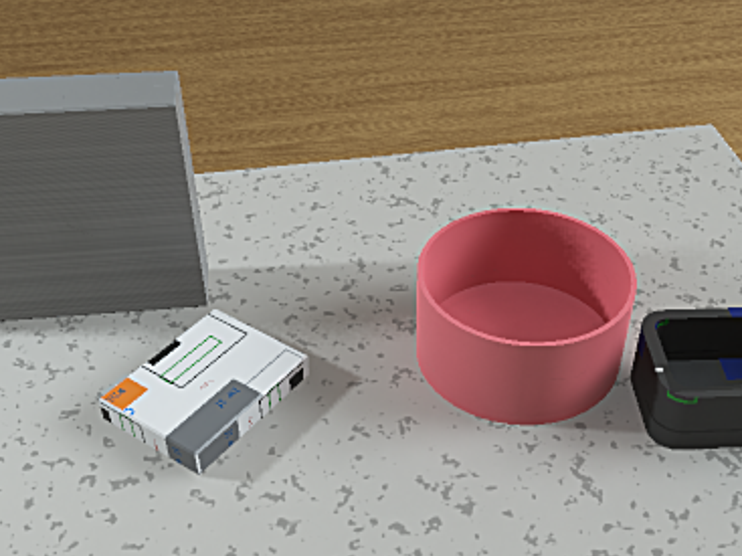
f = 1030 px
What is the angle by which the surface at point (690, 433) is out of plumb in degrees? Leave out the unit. 0
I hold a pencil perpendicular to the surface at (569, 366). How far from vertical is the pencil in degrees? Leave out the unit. 90
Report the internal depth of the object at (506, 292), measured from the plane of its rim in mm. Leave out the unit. 37
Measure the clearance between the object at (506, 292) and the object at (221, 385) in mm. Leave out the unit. 43
